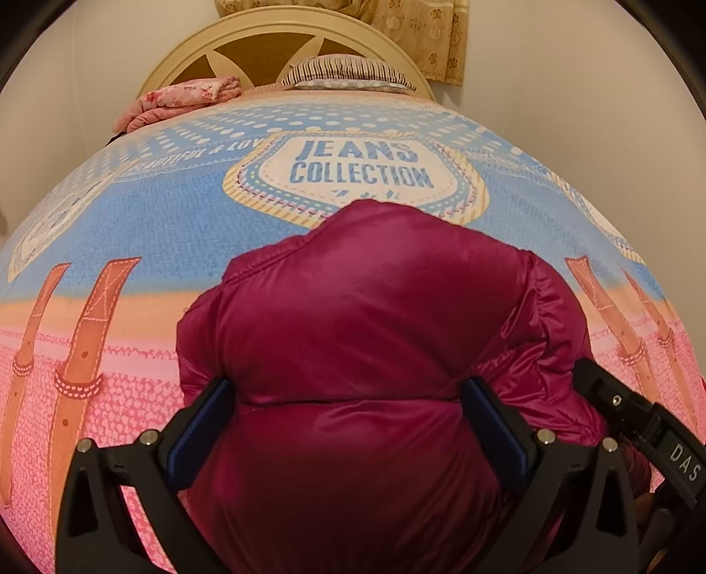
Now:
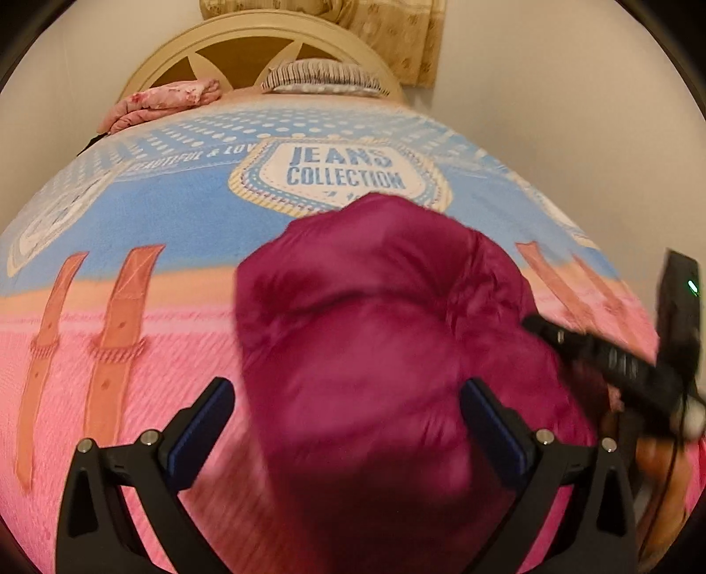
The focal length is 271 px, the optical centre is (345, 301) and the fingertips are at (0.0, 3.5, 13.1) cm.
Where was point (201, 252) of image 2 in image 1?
[176, 268]
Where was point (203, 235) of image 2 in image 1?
[184, 246]
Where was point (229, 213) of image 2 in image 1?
[217, 219]
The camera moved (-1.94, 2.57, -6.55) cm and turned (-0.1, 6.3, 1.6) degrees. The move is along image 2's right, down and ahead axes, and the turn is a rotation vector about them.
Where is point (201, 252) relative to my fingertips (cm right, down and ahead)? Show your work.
Same point in image 1: (176, 268)
Lens distortion: too large to triangulate
Depth by eye ~ 24.3 cm
Right of the camera ~ -14.6 cm
Down from the camera ~ -5.0 cm
Offset = (right, down, depth) - fingertips = (-14.6, -5.0, 24.3) - (0.0, 3.5, 13.1) = (-14.6, -8.5, 11.2) cm
Between the fingers? no
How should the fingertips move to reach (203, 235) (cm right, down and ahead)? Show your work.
Same point in image 1: (184, 246)
Lens distortion: too large to triangulate
Depth by eye ~ 26.2 cm
Right of the camera ~ -15.7 cm
Down from the camera ~ -7.3 cm
Offset = (right, down, depth) - fingertips = (-15.7, -7.3, 26.2) - (0.0, 3.5, 13.1) = (-15.7, -10.8, 13.1) cm
Between the fingers? no
